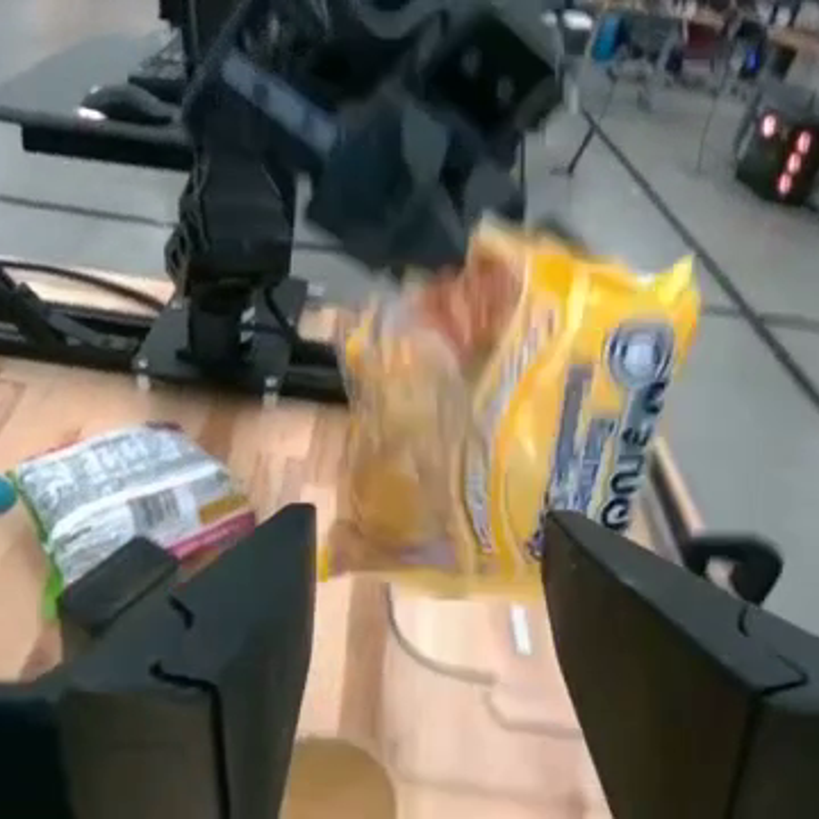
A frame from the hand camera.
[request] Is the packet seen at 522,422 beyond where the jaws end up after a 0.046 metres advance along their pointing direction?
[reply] Yep.
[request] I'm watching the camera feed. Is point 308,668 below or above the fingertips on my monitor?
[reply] Point 308,668 appears below the fingertips in the picture.
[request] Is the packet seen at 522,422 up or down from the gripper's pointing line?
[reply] It's down in the gripper's frame.
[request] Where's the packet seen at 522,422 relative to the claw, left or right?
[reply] Looks like right.
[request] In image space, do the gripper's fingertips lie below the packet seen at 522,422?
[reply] Yep.
